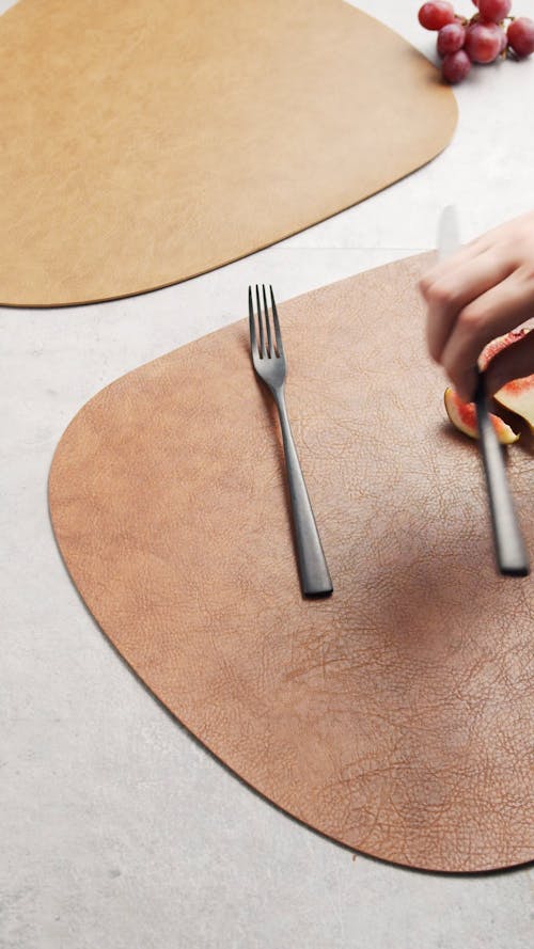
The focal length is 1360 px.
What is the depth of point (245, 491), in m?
0.802
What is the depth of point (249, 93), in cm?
106.6
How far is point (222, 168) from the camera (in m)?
1.008
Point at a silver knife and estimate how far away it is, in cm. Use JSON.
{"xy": [489, 445], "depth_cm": 71.8}
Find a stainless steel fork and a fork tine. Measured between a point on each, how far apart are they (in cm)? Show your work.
Stainless steel fork: at (296, 479), depth ≈ 79.0 cm
Fork tine: at (276, 323), depth ≈ 86.3 cm
Offset in the image plane ≈ 9.9 cm
Depth offset = 86.3 - 79.0 = 7.3 cm
Distance = sqrt(offset in the image plane^2 + depth offset^2) = sqrt(9.9^2 + 7.3^2) = 12.3 cm
